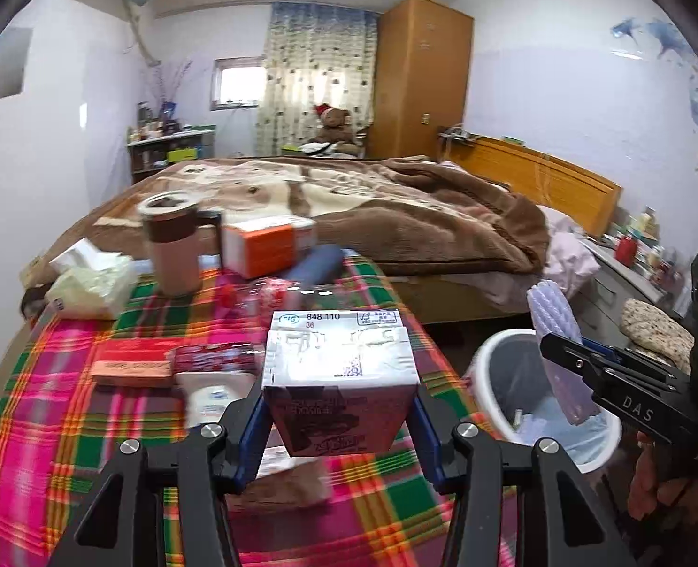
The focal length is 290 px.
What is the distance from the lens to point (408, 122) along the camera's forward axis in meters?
1.827

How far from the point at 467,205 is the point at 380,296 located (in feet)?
3.112

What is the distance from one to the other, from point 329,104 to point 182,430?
272.9cm

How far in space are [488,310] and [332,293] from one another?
0.649 meters

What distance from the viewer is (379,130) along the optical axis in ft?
7.236

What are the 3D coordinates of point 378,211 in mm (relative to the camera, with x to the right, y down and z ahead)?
(80, -195, 763)

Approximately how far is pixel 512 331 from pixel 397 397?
1.149 feet

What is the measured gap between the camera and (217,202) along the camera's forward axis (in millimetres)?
881

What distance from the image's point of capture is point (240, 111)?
84.31 inches

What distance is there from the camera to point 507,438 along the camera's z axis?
22.0cm

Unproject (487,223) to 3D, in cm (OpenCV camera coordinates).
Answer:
(53.1, -23.6, 100.4)

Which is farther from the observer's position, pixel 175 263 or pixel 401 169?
pixel 401 169

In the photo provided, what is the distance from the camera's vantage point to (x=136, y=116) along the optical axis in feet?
5.395

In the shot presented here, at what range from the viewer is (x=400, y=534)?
0.483 ft

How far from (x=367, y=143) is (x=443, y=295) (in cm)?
218.5

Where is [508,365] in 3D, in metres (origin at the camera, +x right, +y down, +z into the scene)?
(0.244, 0.121, 0.380)

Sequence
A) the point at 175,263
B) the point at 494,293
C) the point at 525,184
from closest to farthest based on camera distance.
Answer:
the point at 175,263, the point at 494,293, the point at 525,184

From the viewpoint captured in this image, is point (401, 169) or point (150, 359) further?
point (401, 169)

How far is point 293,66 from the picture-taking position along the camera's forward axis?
1.985 m

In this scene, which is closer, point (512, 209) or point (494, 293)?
point (494, 293)

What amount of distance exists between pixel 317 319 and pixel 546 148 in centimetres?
173.2

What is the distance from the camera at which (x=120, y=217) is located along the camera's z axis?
656mm

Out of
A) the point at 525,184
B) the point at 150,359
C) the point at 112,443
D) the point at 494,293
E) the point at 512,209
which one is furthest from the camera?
the point at 525,184
